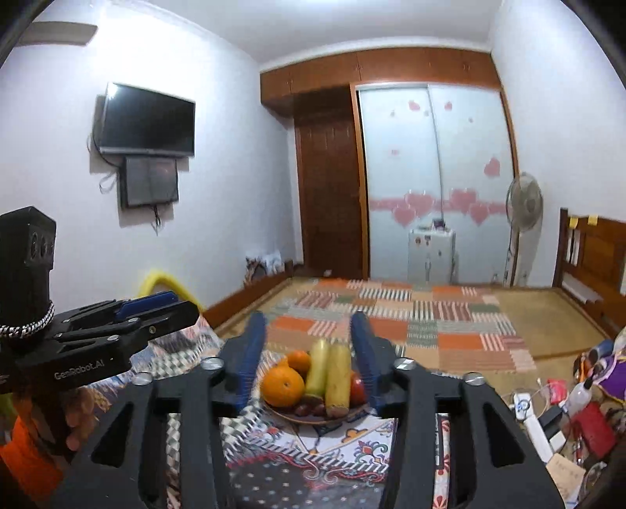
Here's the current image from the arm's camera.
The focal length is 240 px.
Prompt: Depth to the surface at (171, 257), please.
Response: ~143.4 cm

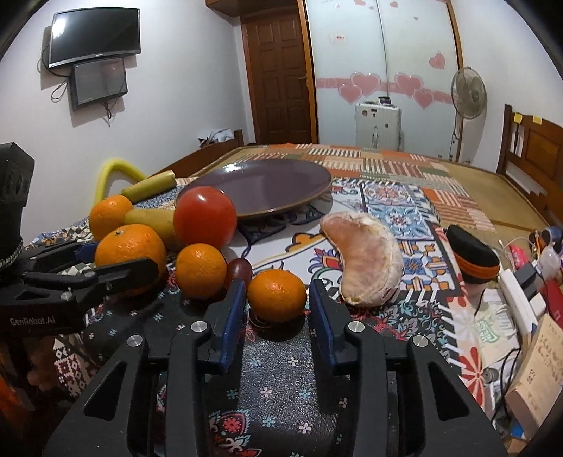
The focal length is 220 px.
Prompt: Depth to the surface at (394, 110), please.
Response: ~128.1 cm

